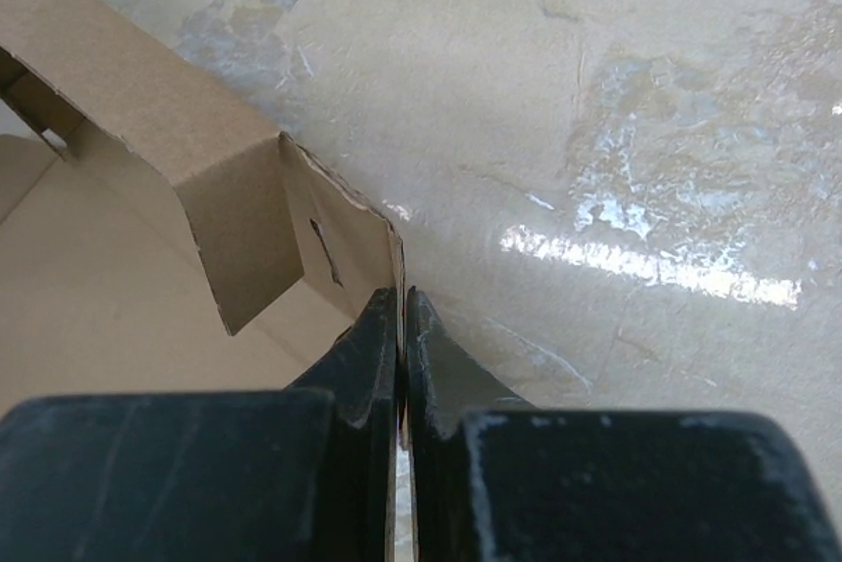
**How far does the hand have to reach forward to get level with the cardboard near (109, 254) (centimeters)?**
8.7cm

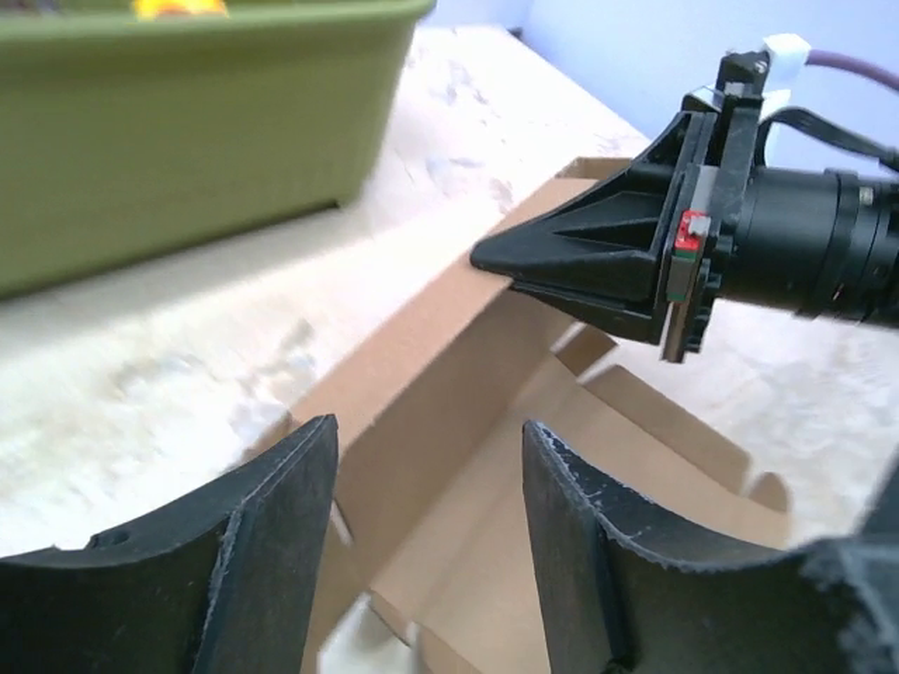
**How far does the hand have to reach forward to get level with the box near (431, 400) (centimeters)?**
7.0cm

